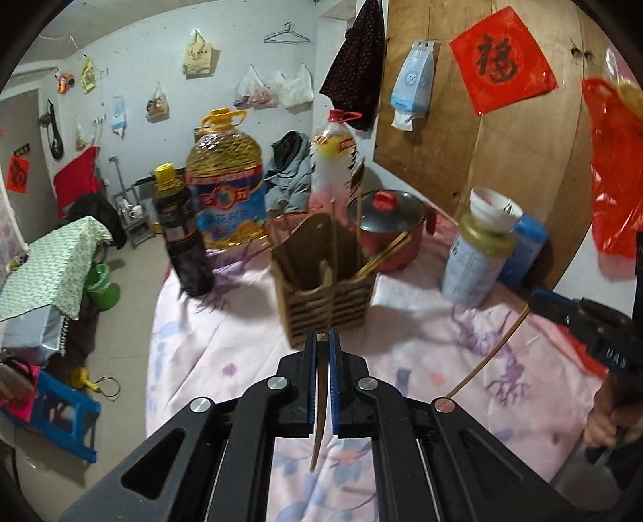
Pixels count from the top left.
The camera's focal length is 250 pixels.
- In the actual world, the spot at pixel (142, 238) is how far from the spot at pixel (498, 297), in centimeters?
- 253.5 centimeters
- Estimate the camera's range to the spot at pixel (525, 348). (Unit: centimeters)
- 37.9 centimeters
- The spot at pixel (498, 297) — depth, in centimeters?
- 47.5 centimeters
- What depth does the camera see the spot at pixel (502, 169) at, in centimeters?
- 54.4 centimeters
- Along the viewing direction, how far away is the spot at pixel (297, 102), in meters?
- 1.912 meters
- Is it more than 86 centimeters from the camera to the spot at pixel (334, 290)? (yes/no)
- No
